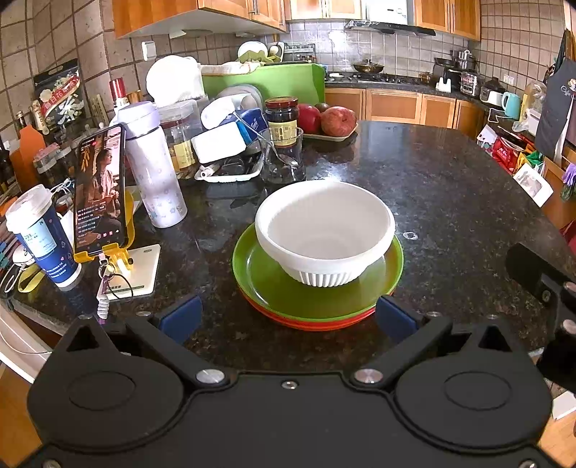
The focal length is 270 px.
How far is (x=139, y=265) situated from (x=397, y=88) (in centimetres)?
272.3

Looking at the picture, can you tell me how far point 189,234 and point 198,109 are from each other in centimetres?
28.2

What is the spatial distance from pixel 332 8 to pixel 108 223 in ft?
9.52

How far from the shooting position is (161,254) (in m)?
0.35

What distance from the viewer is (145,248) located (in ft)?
1.16

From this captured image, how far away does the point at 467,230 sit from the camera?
33.8 centimetres

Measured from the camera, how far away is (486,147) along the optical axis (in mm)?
1966

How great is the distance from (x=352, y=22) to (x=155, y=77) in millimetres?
2555

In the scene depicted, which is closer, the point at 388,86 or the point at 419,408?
the point at 419,408

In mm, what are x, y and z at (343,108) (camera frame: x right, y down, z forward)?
(128, -299, 571)

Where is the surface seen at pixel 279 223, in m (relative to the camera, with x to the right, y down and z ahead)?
(-0.009, -0.013, 0.272)

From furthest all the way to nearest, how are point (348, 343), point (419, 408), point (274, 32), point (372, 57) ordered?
point (372, 57) → point (274, 32) → point (348, 343) → point (419, 408)

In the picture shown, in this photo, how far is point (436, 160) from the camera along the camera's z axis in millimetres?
527

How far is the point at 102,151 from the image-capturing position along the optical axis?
27.0 centimetres

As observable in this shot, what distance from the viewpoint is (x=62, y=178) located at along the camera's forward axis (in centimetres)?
53.5

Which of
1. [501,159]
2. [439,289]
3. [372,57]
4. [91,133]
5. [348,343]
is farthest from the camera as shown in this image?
[372,57]

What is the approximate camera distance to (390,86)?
7.253 ft

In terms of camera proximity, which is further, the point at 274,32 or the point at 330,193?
the point at 274,32

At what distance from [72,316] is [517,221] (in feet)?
2.34

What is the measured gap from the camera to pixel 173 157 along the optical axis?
46.9 cm

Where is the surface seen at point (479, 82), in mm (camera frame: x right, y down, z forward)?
(1945, -1567, 1879)

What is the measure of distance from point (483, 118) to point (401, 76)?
3.543 feet

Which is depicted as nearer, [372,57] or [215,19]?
[215,19]
